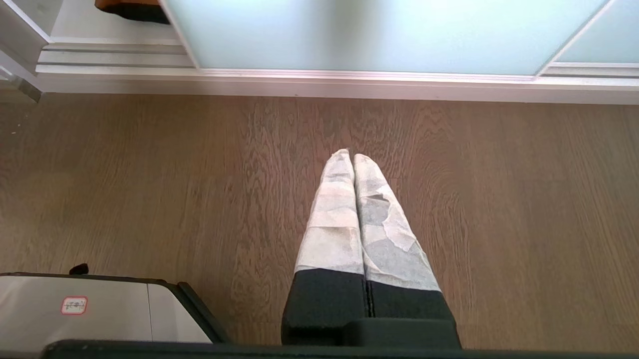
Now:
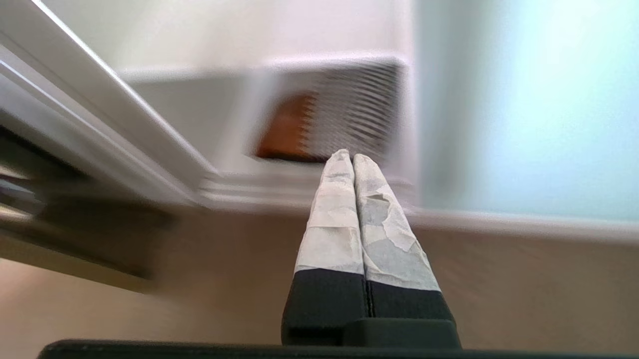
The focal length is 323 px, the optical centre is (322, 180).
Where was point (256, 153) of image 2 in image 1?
[102, 3]
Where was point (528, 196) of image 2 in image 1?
[426, 38]
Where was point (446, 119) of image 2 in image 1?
out of view
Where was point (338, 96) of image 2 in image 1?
out of view
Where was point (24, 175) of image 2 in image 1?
out of view
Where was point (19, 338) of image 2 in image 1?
out of view
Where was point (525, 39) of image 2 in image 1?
out of view
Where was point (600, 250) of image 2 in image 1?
[482, 108]
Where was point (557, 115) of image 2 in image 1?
out of view
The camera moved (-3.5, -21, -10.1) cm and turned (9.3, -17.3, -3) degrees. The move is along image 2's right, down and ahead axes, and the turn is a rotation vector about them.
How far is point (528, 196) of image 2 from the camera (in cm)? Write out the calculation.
Same point in image 1: (426, 38)
Lens distortion: small
Corrected for the turn = (426, 38) rotated by (-9.3, 17.3, 3) degrees = (546, 89)
Parallax in y = 89 − 196 = -107 px
Pixels from centre = 89 − 180 = -91 px
Depth = (focal length × move down − pixels from centre × move ahead) / parallax = (323 × (-21) − (-91) × (-10.1)) / (-107) = (-6783 − 919.1) / (-107) = -7702.1 / (-107) = 72.0 cm
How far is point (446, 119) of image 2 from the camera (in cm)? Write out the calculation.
Same point in image 1: out of view, so can't triangulate
Estimated depth ≈ 54.6 cm
